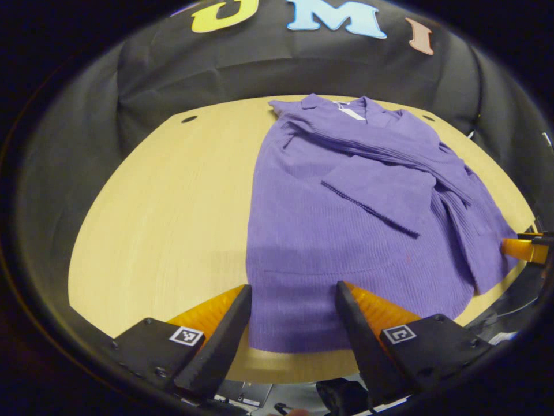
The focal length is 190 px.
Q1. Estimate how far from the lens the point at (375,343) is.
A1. Estimated at 5.6 centimetres.

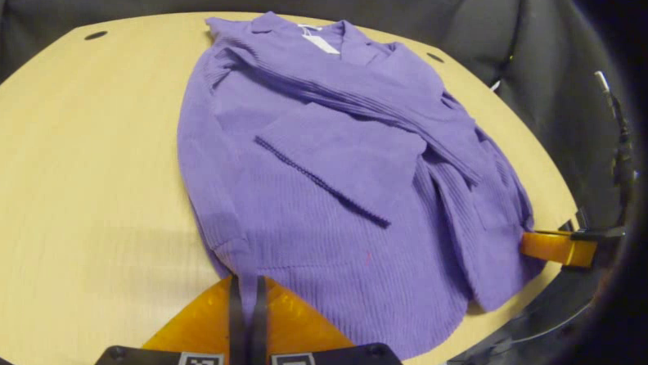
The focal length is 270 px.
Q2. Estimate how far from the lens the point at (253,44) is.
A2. Estimated at 32.5 centimetres.

